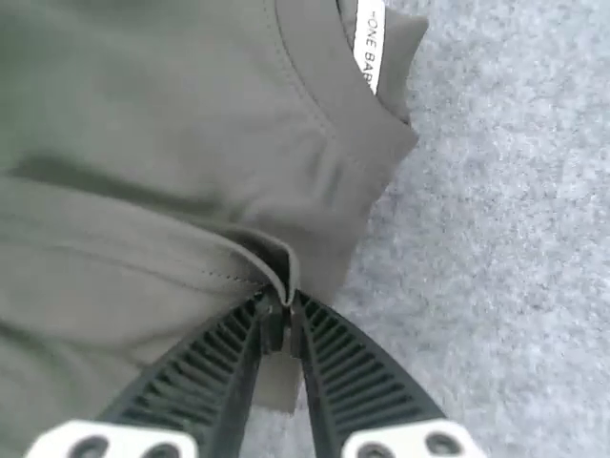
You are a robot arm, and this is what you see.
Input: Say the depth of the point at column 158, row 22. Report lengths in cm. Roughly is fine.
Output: 14 cm.
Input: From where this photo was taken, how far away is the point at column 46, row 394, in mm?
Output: It's roughly 140 mm from the lens.
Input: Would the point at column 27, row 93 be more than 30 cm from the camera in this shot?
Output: No.
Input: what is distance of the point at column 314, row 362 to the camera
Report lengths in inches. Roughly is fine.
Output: Around 4 in.
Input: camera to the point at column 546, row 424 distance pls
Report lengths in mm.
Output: 194 mm.
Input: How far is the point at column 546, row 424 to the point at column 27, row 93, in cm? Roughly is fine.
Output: Around 24 cm, point to point.
